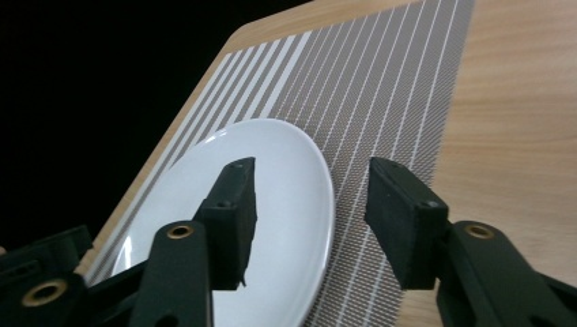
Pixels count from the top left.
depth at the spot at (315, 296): 140 mm
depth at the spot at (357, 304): 143 mm
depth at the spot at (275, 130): 228 mm
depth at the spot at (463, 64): 185 mm
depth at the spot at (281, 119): 259 mm
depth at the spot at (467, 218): 137 mm
